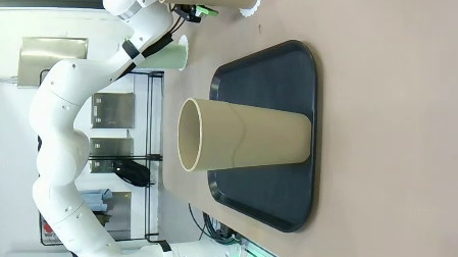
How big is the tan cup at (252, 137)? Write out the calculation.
Physical size ≈ 16.7 cm
Opposite edges: (178, 133), (310, 141)
Size in pixels = √((310 - 178)² + (141 - 133)²) = 132 px
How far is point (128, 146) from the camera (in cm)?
415.7
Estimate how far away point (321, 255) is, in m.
0.44
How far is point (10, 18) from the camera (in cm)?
365.0
